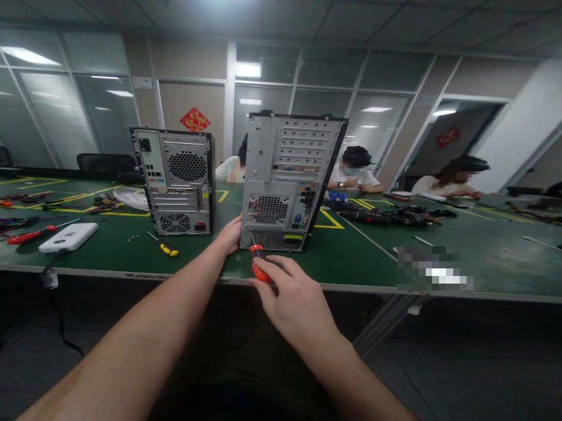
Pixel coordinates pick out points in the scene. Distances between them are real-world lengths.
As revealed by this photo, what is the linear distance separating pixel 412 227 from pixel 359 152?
91.6 centimetres

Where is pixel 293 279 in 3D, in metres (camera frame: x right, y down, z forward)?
(0.015, 0.115, 0.233)

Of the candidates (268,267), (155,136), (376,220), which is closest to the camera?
(268,267)

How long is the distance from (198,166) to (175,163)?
0.176ft

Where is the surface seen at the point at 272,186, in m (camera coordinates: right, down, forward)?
(-0.022, -0.070, 0.410)

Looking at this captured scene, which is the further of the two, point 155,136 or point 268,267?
point 155,136

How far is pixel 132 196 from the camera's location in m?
0.66

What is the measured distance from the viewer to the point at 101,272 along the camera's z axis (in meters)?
0.33

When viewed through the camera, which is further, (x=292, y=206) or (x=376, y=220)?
(x=376, y=220)

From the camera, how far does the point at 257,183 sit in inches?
15.80

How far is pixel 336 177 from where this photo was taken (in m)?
1.67

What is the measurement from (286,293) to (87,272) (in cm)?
43.1

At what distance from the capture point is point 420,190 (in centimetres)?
192.6

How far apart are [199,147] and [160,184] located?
155 mm

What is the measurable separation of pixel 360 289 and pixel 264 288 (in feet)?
0.94

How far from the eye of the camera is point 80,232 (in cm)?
40.6

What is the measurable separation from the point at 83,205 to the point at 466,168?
7.945 feet

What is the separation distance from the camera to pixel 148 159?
38.8 centimetres

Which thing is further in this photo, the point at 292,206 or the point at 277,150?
the point at 292,206

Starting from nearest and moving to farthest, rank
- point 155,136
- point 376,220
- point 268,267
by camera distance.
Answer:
point 268,267
point 155,136
point 376,220

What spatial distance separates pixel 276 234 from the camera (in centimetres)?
48.0

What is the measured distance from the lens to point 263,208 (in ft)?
1.42

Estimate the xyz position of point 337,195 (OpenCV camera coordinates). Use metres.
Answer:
(0.321, -0.118, 1.164)
